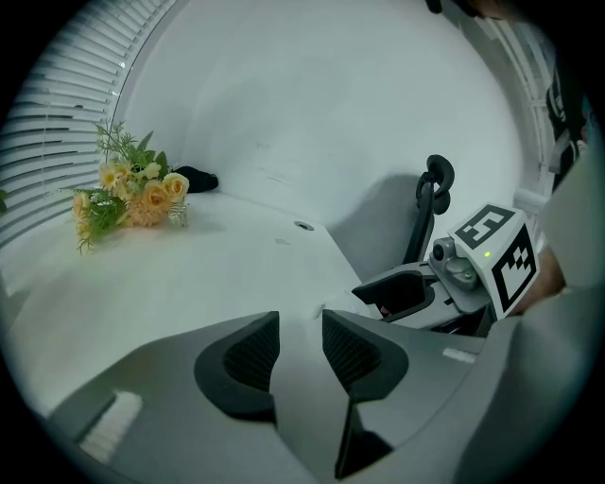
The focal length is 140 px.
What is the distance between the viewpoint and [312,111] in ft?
1.260

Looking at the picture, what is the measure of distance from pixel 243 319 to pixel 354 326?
0.067 metres

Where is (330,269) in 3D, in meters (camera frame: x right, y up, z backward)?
(0.051, -0.053, -0.256)

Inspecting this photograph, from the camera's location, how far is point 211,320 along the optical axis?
0.100m

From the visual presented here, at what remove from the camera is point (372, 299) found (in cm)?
17.6

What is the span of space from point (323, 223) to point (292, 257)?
338 millimetres

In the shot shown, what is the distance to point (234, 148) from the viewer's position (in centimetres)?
41.4

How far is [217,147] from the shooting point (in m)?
0.403

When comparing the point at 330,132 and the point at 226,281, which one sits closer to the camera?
the point at 226,281

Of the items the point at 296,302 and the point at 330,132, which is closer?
the point at 296,302

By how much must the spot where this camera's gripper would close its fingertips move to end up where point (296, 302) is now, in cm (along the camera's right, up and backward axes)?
(-1.5, -1.8, -4.9)

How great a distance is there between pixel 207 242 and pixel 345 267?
260 millimetres

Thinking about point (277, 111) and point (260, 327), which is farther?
point (277, 111)

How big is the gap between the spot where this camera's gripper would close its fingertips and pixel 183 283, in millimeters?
130

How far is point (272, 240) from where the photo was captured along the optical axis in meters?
0.281

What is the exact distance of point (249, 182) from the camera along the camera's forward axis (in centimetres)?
46.8

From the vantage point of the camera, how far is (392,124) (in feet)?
1.346

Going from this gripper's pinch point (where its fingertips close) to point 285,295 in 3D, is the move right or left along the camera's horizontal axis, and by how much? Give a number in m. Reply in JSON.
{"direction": "left", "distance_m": 0.029}

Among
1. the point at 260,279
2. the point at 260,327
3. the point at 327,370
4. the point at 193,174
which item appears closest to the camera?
the point at 260,327

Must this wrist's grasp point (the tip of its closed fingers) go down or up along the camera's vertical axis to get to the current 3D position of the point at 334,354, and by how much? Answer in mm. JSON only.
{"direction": "down", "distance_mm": 23}

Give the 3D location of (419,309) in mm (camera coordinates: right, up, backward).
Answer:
(105, -61, -99)

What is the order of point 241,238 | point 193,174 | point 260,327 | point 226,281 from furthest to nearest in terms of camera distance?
point 193,174, point 241,238, point 226,281, point 260,327

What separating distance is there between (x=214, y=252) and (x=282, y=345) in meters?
0.149

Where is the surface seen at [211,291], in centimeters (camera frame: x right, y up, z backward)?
(-9.2, -5.1, -12.6)

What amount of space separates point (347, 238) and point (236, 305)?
53.7 centimetres

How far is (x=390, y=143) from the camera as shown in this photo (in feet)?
1.455

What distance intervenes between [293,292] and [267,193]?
412mm
